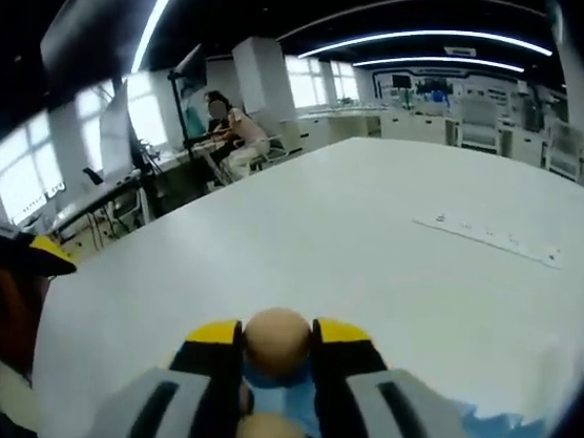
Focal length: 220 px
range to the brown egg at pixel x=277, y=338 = 0.10 m
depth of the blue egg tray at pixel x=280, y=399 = 0.09 m
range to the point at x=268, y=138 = 2.07 m
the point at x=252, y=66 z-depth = 3.32 m
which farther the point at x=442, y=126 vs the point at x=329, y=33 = The point at x=329, y=33
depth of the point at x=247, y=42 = 3.08 m
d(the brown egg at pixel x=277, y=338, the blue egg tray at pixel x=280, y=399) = 0.04 m
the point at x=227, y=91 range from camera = 4.03 m
